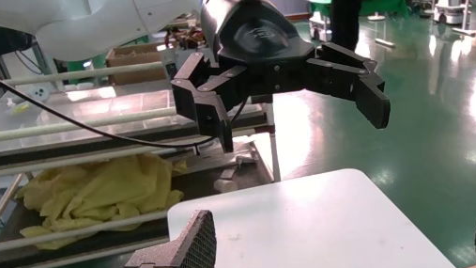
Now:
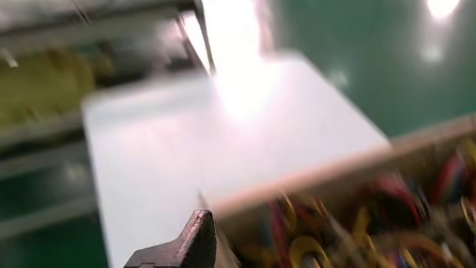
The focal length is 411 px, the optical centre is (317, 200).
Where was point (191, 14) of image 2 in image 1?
[266, 134]
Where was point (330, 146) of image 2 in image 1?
[390, 258]
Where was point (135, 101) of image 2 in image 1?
[211, 205]
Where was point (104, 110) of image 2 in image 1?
[184, 212]
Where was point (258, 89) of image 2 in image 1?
[321, 199]
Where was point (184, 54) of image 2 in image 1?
[249, 157]
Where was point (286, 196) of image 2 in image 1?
out of view
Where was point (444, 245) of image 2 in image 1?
out of view
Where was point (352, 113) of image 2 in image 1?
[409, 226]
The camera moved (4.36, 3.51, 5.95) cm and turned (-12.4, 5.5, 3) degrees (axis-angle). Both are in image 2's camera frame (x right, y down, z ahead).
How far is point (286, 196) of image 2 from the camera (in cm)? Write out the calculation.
In image 1: out of view, so can't triangulate
Depth ≈ 36.9 cm
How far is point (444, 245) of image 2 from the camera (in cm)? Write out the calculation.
In image 1: out of view, so can't triangulate
Depth ≈ 35.1 cm
